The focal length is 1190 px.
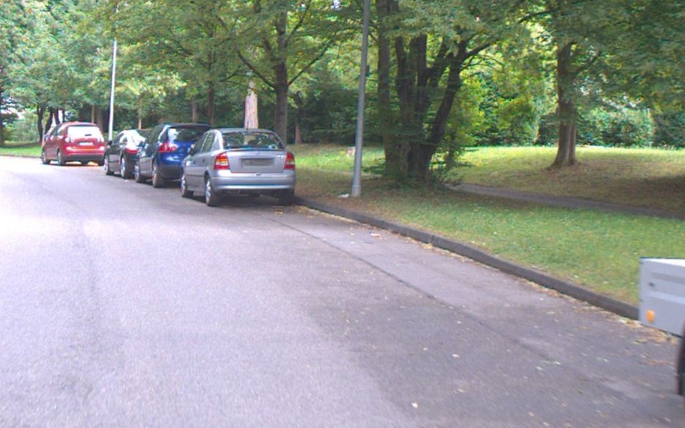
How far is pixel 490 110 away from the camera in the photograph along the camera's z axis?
4509 centimetres

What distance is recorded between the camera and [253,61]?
3779 cm

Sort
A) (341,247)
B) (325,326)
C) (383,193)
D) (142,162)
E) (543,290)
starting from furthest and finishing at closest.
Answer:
(142,162) > (383,193) > (341,247) > (543,290) > (325,326)

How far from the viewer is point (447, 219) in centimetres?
1681

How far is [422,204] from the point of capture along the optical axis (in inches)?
780

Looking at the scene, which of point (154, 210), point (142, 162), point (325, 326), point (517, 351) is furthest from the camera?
point (142, 162)

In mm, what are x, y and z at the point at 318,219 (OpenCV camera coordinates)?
(-402, 83, 19576)

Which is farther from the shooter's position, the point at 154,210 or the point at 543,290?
the point at 154,210

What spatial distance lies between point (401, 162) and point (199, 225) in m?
10.00

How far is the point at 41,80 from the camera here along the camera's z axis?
62.3m

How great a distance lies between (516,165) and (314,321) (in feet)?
93.5

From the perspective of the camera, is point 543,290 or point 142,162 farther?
point 142,162

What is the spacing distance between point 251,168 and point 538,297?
38.1 ft

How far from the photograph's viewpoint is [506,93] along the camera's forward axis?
3953cm

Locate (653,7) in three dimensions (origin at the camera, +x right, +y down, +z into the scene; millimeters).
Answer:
(4966, -3176, 19473)

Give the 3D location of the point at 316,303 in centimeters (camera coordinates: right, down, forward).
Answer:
(-24, 74, 1047)

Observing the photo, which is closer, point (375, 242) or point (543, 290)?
point (543, 290)

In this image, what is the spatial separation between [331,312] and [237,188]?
12349mm

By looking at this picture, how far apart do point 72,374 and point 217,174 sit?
49.1 feet

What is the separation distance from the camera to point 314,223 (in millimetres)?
18462

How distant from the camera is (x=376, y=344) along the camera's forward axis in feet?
28.1

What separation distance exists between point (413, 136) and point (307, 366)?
54.2 ft

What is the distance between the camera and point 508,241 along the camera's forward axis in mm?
14275
